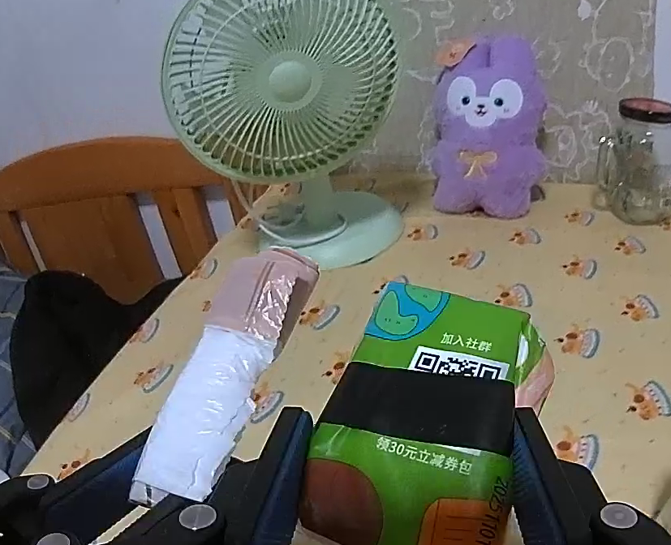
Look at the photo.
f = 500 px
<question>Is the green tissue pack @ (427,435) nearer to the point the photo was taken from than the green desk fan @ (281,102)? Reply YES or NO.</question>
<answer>YES</answer>
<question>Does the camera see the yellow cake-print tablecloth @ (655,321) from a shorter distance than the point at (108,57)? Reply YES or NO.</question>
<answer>YES</answer>
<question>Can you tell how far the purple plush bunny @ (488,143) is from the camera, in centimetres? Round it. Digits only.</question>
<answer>53</answer>
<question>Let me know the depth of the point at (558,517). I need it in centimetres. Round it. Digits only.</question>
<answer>7</answer>
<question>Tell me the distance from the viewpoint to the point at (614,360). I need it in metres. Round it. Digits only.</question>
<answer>0.34</answer>
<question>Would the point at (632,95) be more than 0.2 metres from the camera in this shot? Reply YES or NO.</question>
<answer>YES</answer>
